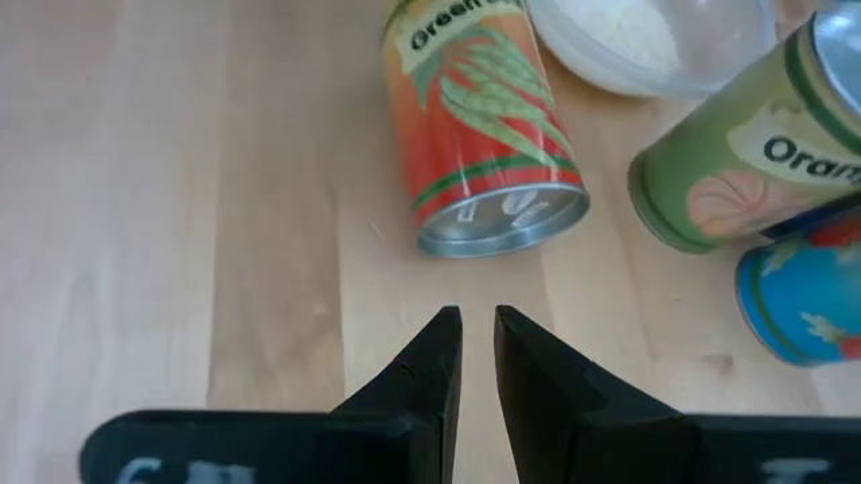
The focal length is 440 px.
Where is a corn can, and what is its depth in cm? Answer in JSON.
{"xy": [799, 274], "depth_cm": 20.0}
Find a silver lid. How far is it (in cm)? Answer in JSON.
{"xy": [506, 219], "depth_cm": 17.3}
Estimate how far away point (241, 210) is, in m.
0.178
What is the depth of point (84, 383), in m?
0.144
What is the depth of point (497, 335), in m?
0.097
